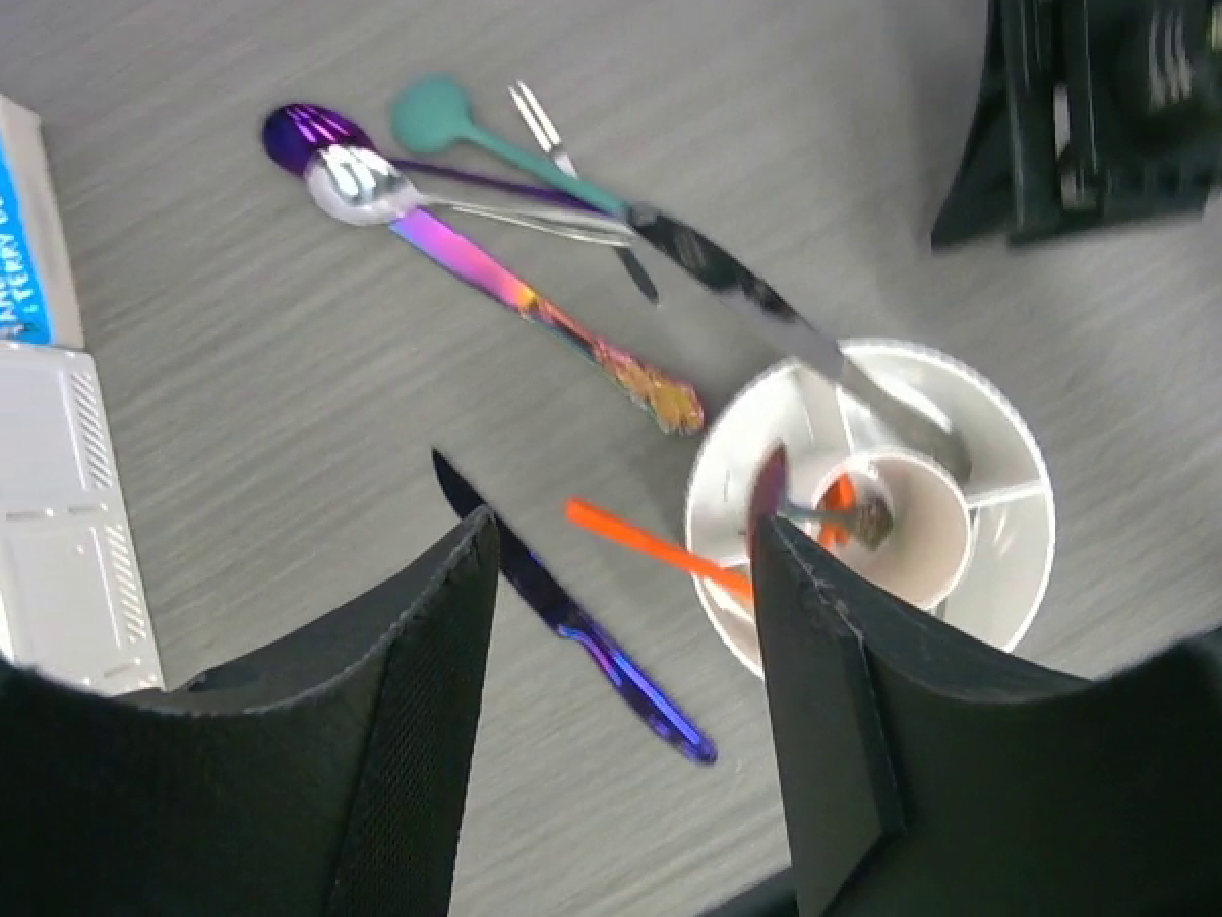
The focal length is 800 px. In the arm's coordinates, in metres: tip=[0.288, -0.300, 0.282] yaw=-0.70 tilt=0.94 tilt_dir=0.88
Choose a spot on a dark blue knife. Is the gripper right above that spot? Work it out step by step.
Dark blue knife: at (523, 572)
Going straight down, the gripper lands at: (643, 500)
Error right in the image ≈ -0.063 m
Error up in the image ≈ -0.037 m
Image right, in the arm's axes = (cos(yaw), sin(yaw)) = (cos(-0.70), sin(-0.70)) = (0.765, -0.644)
Image up, in the arm's axes = (-sin(yaw), cos(yaw)) = (0.644, 0.765)
Move = error right * image right + error up * image up = -0.063 * (0.765, -0.644) + (-0.037) * (0.644, 0.765) = (-0.072, 0.012) m
New position = tip + move = (0.288, -0.300) + (-0.072, 0.012) = (0.216, -0.288) m
Length of the move = sqrt((-0.072)^2 + 0.012^2) = 0.073 m
Lined up (within 0.02 m)? 0.073 >= 0.02, so no
